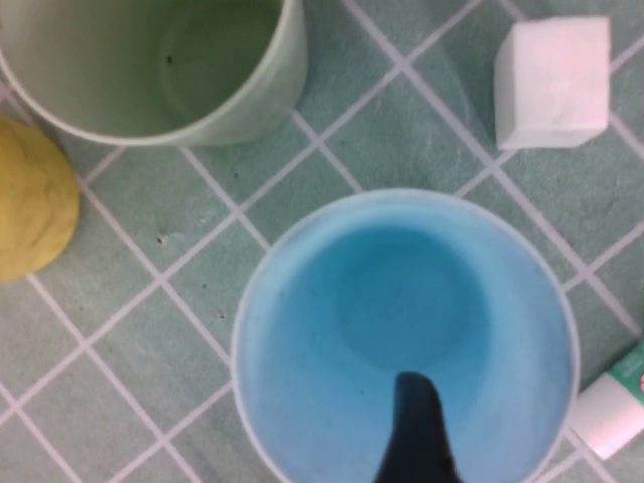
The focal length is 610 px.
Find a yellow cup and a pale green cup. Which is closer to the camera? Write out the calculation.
Yellow cup: pixel (30, 196), depth ≈ 19.5 cm
Pale green cup: pixel (152, 60), depth ≈ 23.1 cm
Comparison: 19.5 < 23.1
Closer to the camera: yellow cup
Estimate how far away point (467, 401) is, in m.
0.172
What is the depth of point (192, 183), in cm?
23.5
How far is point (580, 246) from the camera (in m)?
0.218
